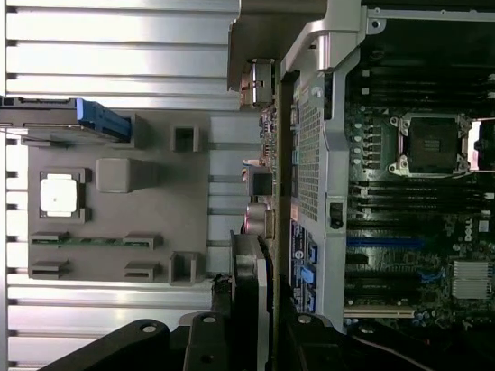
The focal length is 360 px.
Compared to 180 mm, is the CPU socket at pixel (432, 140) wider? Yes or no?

No.

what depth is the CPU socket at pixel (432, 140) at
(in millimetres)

414 mm.

